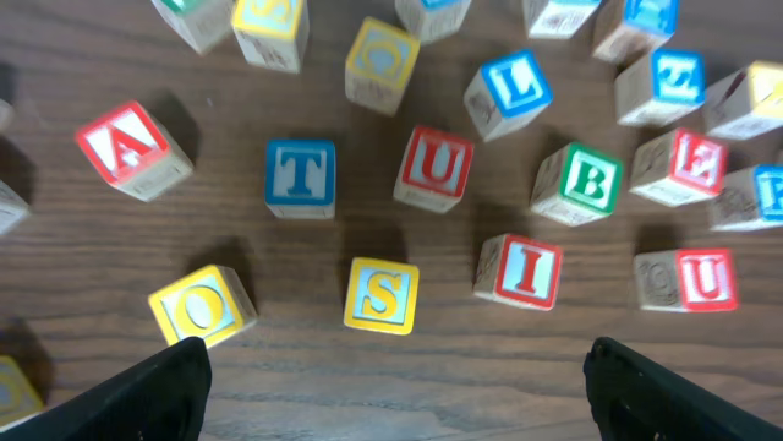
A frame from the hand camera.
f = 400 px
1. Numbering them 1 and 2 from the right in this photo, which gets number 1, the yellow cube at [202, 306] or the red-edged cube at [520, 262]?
The red-edged cube
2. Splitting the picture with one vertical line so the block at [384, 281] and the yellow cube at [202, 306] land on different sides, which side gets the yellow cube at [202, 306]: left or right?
Left
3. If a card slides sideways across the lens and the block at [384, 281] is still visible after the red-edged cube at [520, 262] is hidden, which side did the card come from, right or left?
Right
